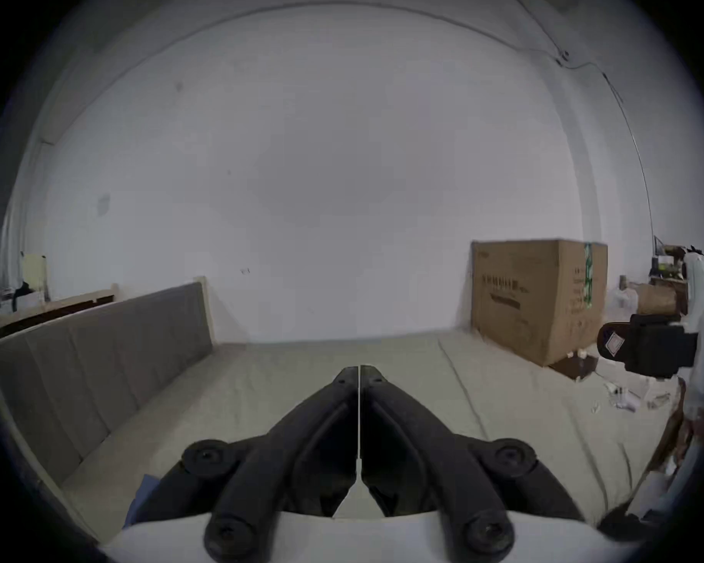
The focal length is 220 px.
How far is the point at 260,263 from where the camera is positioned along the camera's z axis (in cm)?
108.2

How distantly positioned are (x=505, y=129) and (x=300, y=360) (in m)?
1.918

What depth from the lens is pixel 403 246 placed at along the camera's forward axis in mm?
1124

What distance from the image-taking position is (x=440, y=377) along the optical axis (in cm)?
70.0

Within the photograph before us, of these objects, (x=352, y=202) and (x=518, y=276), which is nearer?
(x=518, y=276)

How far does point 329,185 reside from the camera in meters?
1.056

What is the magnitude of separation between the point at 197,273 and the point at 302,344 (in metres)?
0.739

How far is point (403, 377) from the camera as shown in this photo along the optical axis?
0.738m

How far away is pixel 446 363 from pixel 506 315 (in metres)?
0.404

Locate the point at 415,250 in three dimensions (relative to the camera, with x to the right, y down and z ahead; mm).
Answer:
(342, -167, 1131)

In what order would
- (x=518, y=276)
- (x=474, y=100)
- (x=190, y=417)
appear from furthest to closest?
(x=474, y=100) → (x=518, y=276) → (x=190, y=417)

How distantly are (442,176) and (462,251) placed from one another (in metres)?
0.451

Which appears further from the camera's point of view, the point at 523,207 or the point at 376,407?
the point at 523,207

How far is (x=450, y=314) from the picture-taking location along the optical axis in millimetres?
1192

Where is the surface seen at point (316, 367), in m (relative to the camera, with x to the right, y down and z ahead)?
(-0.146, 0.353, 0.850)

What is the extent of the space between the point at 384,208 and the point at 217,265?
0.958 metres

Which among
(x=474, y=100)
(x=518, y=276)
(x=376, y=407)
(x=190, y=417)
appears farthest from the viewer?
(x=474, y=100)

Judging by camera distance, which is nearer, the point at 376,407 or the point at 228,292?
the point at 376,407

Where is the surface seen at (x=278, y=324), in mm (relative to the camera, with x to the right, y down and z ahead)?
(-399, 233, 1126)

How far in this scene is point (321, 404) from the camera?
76 millimetres

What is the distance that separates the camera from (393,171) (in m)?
1.063

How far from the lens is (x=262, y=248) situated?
107.3 centimetres

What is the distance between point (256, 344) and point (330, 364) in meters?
0.496
